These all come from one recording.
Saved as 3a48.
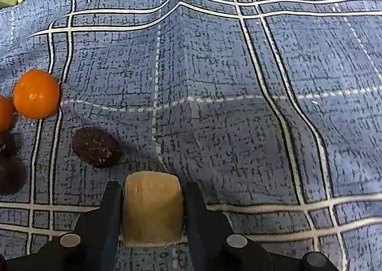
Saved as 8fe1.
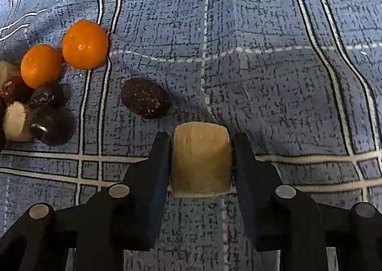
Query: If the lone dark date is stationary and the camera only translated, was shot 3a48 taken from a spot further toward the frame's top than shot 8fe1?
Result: yes
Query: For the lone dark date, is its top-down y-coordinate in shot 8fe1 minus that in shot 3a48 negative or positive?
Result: negative
